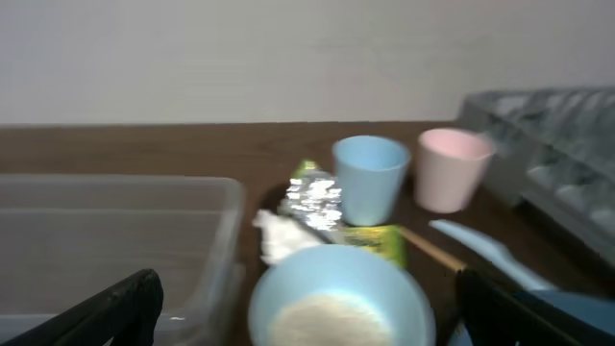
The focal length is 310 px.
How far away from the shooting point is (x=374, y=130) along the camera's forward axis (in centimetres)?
58.9

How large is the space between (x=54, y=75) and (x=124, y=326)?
647mm

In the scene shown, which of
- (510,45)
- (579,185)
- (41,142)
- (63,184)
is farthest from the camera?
(510,45)

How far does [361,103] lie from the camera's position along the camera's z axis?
0.604 meters

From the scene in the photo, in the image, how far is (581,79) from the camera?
1.989ft

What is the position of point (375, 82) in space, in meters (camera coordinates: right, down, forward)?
(0.122, -0.170, 0.582)

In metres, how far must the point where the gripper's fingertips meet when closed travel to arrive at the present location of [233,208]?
0.150

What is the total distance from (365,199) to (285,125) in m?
0.320

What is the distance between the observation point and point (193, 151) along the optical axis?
0.501m

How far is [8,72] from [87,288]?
1.631ft

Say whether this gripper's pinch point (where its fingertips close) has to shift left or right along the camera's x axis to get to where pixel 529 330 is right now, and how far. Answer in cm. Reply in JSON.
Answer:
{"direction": "right", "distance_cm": 4.8}

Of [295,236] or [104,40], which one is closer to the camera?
[295,236]

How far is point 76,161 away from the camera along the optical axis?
1.530ft

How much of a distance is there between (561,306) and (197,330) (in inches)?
9.94

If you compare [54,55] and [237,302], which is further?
[54,55]

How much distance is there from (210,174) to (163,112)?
0.751ft

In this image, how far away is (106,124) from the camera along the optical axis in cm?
58.5

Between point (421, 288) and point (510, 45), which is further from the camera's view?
point (510, 45)

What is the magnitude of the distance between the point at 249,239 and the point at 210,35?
0.372m

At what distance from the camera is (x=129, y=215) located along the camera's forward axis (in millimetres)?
275

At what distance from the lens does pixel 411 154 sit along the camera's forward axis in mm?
511

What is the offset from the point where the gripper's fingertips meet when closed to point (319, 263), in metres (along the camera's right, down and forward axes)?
(0.009, 0.041, 0.165)

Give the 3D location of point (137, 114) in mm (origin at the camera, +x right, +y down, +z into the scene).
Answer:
(-325, -111, 586)

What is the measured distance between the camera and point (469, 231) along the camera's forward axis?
34.3cm

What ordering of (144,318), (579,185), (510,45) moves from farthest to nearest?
1. (510,45)
2. (579,185)
3. (144,318)

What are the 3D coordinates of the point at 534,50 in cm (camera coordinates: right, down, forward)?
(41.6, -22.8, 57.1)

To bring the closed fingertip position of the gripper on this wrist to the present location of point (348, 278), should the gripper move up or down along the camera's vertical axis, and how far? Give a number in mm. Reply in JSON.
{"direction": "down", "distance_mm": 54}
